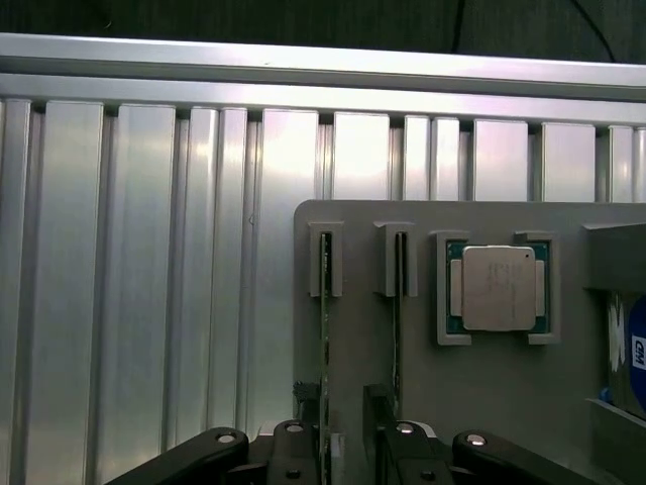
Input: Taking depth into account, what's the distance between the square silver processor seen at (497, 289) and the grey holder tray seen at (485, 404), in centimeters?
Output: Somewhere around 6.4 centimeters.
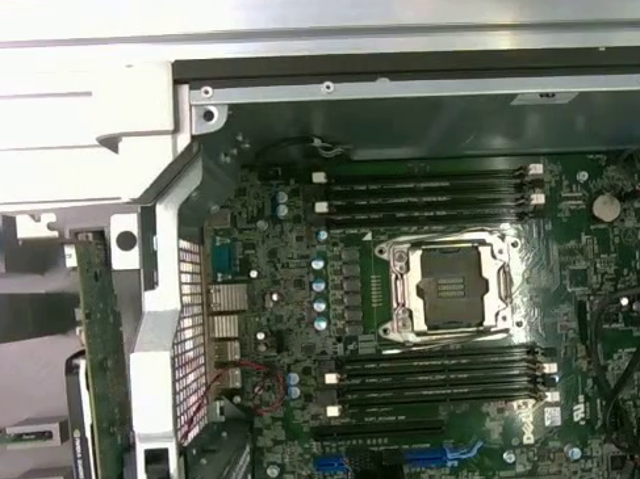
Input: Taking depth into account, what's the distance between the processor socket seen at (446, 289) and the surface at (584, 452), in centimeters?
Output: Somewhere around 15.1 centimeters.
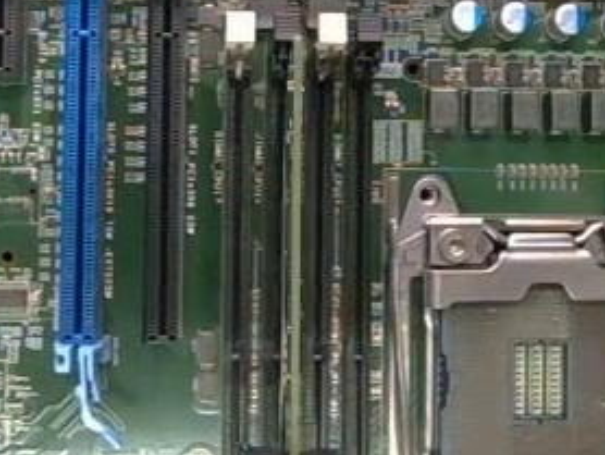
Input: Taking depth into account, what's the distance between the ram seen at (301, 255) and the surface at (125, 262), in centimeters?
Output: Somewhere around 4.5 centimeters.
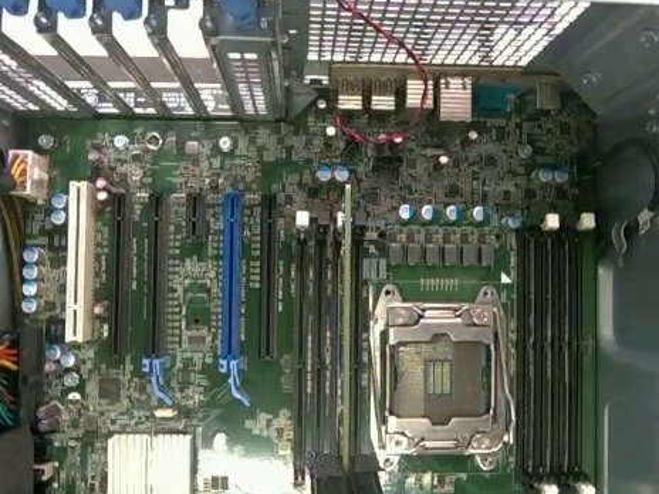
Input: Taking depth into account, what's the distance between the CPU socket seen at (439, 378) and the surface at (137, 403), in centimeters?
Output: Somewhere around 17.0 centimeters.
